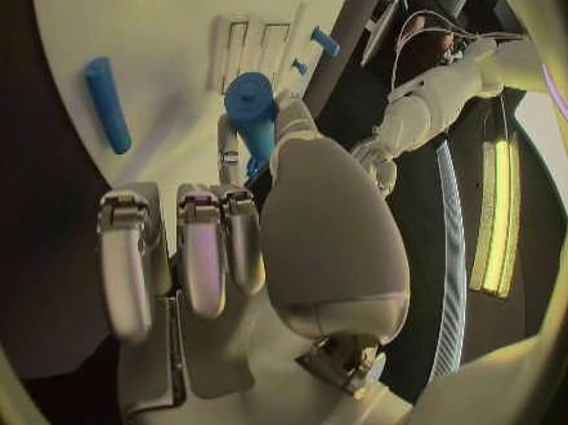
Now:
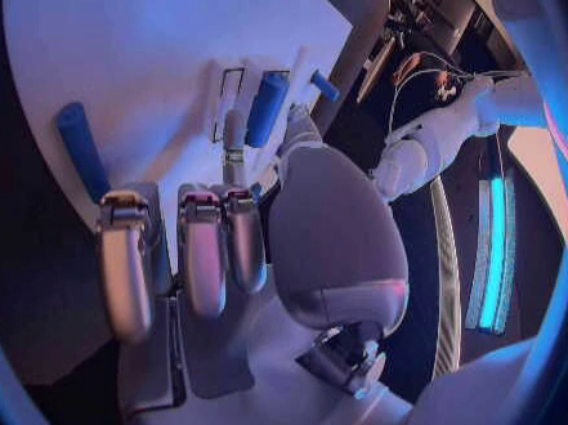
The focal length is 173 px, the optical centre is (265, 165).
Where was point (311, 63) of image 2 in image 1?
[311, 20]
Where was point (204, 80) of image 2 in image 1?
[212, 35]
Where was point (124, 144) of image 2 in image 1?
[141, 98]
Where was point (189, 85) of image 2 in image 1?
[200, 40]
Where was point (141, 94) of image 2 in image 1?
[157, 49]
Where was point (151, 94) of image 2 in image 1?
[166, 49]
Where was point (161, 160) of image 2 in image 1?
[175, 113]
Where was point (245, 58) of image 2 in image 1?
[249, 12]
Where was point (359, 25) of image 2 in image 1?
out of view
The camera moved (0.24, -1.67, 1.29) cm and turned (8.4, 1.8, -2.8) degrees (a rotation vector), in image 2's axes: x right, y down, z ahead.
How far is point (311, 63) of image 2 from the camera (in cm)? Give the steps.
In image 1: (311, 20)
Lens distortion: too large to triangulate
Depth by eye: about 22.0 cm
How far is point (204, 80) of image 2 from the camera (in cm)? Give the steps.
In image 1: (212, 35)
Lens distortion: too large to triangulate
Depth by eye: about 11.4 cm
